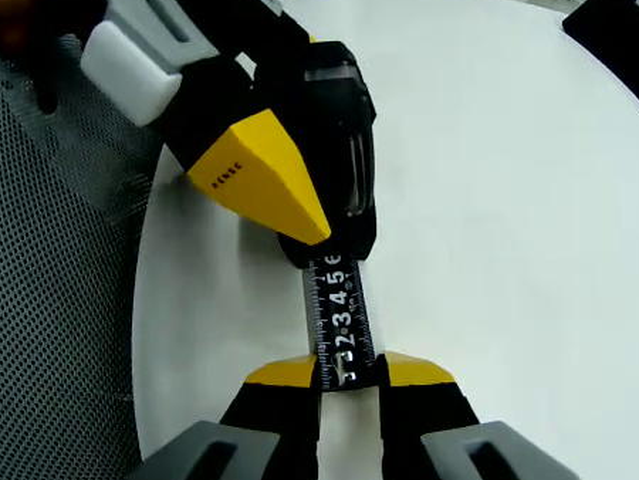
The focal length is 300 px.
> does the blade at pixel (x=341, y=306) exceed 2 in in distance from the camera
Yes.
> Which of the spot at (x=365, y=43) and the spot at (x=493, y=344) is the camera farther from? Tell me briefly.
Farther: the spot at (x=365, y=43)
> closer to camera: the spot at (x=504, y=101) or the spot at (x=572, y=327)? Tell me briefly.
The spot at (x=572, y=327).
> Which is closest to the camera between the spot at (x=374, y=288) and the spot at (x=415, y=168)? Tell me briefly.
It's the spot at (x=374, y=288).
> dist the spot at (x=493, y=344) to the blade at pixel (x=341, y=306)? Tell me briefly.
About 3.0 in, straight-line.
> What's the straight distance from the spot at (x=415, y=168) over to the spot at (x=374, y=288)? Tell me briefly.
Roughly 3.1 in.
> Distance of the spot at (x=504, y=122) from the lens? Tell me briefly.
7.3 in, roughly.
